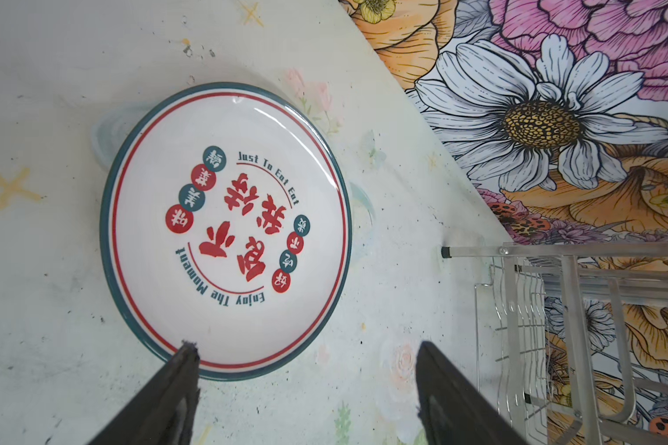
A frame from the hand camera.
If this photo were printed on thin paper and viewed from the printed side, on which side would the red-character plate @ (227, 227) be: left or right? left
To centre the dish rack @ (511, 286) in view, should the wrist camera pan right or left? right
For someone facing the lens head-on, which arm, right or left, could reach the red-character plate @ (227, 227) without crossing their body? right
